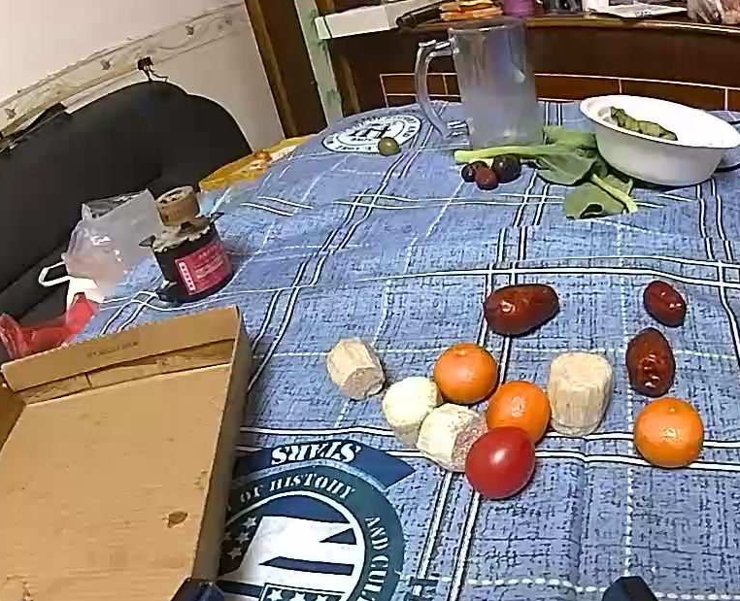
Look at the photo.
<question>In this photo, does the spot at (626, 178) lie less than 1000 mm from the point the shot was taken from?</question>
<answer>yes</answer>
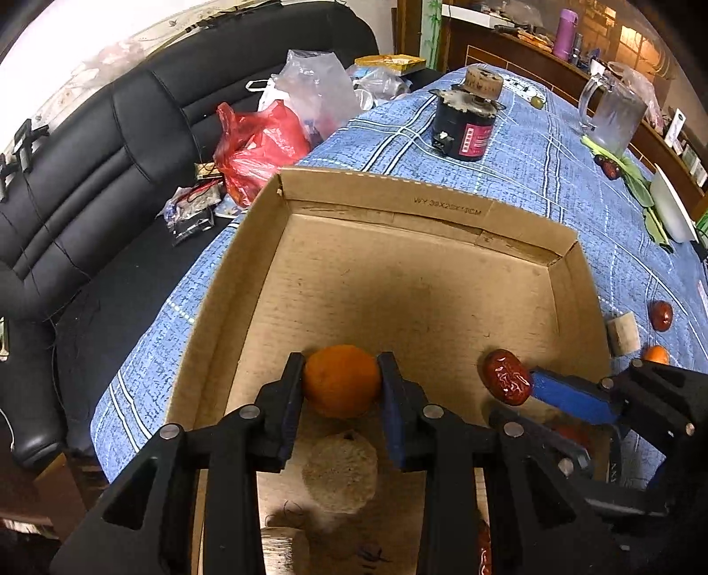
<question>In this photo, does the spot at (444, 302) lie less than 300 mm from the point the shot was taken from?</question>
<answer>yes</answer>
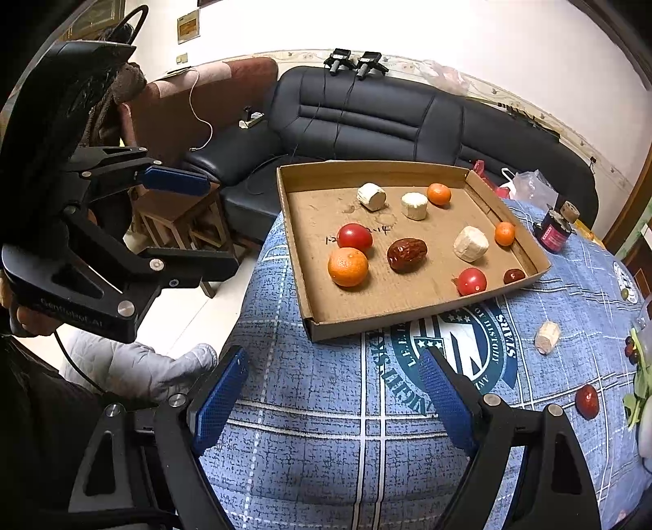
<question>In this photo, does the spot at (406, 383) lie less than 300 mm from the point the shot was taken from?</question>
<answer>yes</answer>
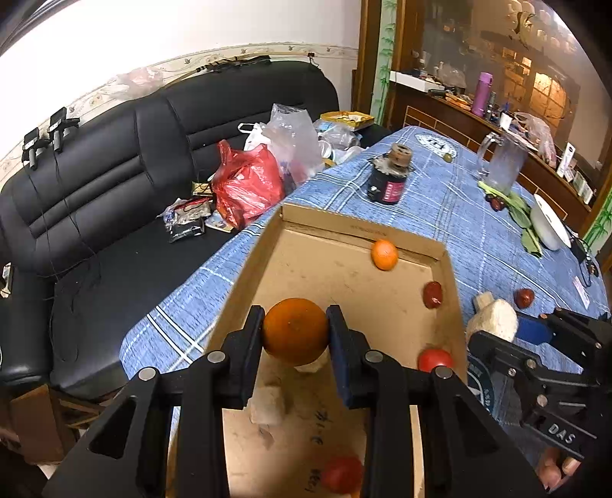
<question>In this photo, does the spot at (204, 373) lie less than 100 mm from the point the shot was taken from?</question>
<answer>yes</answer>
